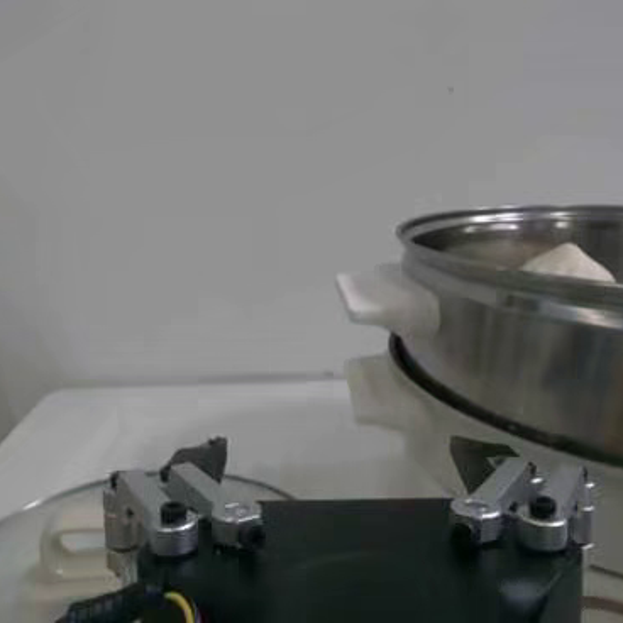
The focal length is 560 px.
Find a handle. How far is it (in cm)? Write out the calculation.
Position in the image: (386, 302)
Opposite edges: (342, 300), (437, 300)
Size in pixels = 437 - 342 = 95 px
Physical size ~ 4.9 cm
Depth = focal length * physical size / size in pixels = 560 * 4.9 / 95 = 28.9 cm
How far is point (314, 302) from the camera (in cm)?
64.9
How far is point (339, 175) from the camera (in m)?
0.607
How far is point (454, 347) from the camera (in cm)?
26.7
